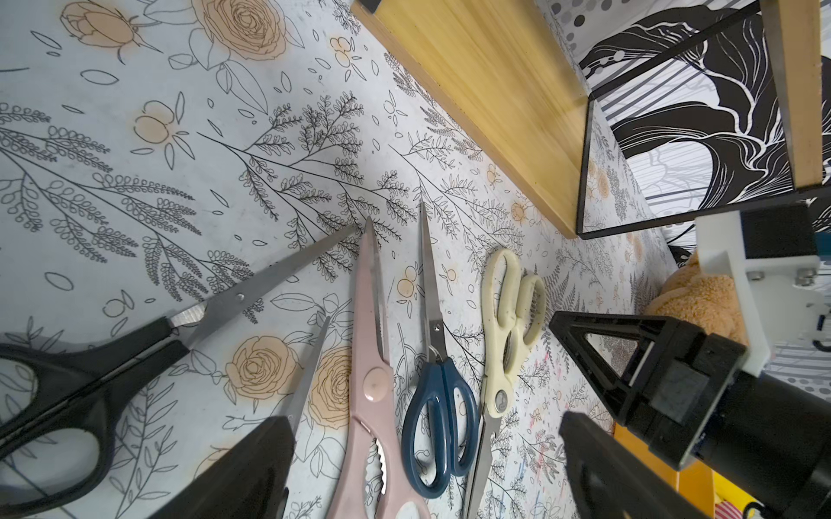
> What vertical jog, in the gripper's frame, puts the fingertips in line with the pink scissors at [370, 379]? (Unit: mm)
37 mm down
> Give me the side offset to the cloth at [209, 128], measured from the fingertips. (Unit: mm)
95 mm left
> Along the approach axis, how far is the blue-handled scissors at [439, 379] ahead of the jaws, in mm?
around 70 mm
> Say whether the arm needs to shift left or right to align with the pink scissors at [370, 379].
left
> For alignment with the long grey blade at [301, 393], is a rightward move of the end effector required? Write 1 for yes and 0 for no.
0
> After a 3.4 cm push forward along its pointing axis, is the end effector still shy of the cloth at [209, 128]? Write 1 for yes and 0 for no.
1
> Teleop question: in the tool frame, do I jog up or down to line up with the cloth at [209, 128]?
up
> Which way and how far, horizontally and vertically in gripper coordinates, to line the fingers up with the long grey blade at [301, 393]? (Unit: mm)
56 mm left, 27 mm down
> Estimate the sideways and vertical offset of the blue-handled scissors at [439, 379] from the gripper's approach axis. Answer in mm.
12 mm right, 57 mm down
